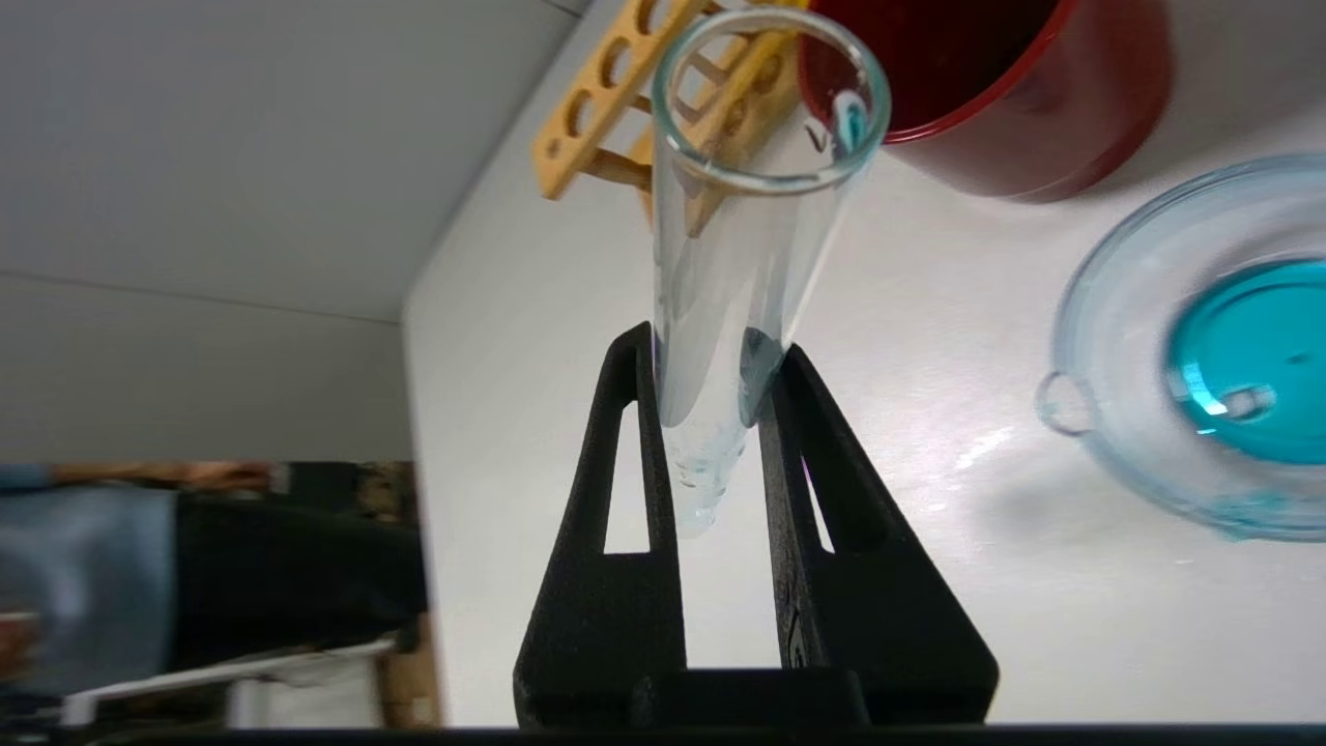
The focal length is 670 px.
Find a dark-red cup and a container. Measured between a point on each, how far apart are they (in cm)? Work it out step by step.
Dark-red cup: at (993, 93), depth ≈ 16.0 cm
Container: at (1097, 310), depth ≈ 21.7 cm
Offset in the image plane ≈ 7.9 cm
Depth offset = 21.7 - 16.0 = 5.7 cm
Distance = sqrt(offset in the image plane^2 + depth offset^2) = sqrt(7.9^2 + 5.7^2) = 9.7 cm
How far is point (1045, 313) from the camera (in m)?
0.23
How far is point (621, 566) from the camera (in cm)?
8.1
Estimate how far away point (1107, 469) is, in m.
0.21
